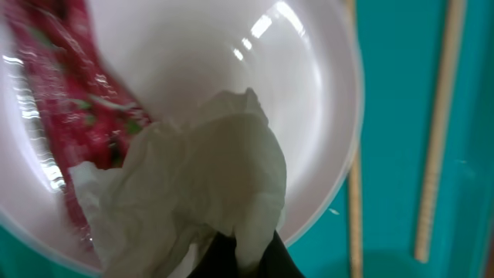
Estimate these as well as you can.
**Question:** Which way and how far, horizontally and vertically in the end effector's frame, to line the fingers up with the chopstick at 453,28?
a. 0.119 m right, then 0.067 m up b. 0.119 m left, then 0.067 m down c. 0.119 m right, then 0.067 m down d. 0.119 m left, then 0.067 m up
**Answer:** a.

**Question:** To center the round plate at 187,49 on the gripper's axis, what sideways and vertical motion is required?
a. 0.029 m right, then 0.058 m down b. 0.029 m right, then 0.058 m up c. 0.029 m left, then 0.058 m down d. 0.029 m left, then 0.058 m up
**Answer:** d.

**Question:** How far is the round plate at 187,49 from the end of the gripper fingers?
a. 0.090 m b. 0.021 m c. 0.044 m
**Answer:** a.

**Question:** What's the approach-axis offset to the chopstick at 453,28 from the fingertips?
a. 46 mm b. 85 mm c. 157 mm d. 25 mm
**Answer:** b.

